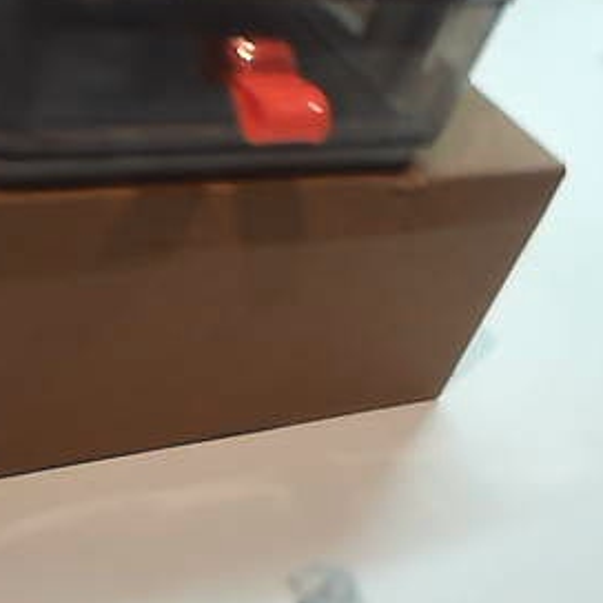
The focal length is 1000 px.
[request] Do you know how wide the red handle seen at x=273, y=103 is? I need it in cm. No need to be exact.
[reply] The red handle seen at x=273, y=103: about 2 cm.
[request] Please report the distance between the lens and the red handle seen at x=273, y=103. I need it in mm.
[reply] It's about 220 mm away.
